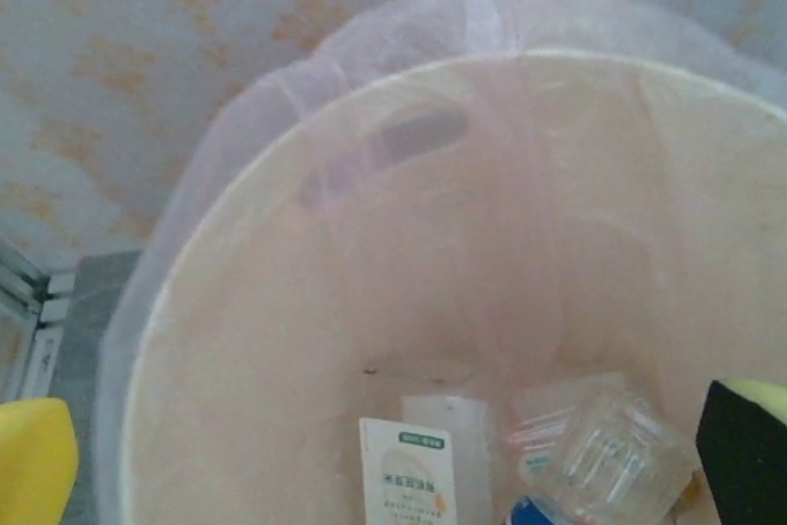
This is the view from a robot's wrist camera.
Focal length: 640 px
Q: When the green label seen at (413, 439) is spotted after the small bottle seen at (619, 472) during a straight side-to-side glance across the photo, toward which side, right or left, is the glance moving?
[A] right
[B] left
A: [B]
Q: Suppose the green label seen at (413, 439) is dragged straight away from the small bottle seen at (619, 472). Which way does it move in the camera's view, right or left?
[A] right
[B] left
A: [B]
